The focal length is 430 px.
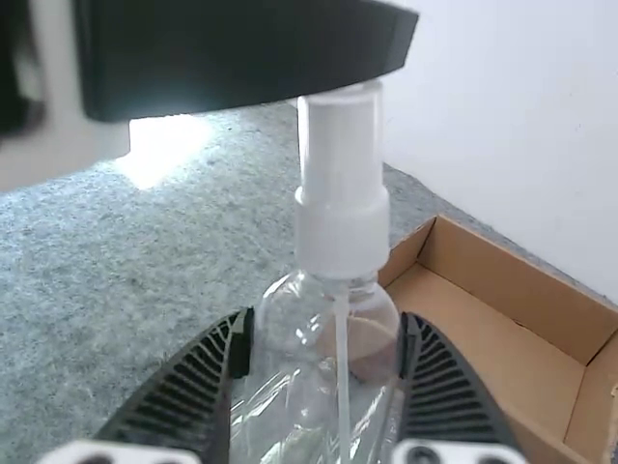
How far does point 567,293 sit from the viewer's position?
0.34 metres

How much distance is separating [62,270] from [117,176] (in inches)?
5.43

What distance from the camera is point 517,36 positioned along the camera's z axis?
45.4 centimetres

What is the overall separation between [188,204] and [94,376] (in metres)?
0.19

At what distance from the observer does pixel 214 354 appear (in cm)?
10.6

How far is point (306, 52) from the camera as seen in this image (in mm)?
71

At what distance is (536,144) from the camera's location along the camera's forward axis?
47.6cm

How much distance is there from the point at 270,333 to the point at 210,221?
0.29 meters

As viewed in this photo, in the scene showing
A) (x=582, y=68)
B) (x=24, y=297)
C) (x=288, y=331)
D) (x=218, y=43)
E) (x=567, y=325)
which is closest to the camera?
(x=218, y=43)

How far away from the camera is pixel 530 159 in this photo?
485mm

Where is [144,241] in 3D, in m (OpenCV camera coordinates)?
(-0.138, 0.006, 0.346)

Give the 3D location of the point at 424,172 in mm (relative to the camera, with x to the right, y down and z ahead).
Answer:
(143, -81, 586)

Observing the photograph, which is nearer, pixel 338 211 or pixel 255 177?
pixel 338 211

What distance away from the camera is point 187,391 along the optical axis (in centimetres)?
9.3

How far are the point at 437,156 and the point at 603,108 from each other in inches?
7.42

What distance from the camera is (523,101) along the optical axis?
1.544 feet

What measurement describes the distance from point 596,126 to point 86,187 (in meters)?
0.48

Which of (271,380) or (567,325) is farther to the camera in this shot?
(567,325)

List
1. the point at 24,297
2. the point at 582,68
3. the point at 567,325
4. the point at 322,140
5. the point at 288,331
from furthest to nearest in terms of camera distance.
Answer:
the point at 582,68 > the point at 567,325 > the point at 24,297 > the point at 288,331 > the point at 322,140

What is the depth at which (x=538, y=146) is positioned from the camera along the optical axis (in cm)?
47.5

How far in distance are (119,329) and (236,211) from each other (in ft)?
0.56

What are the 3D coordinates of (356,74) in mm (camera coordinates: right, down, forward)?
(7, -28, 78)

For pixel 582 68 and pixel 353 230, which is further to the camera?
pixel 582 68
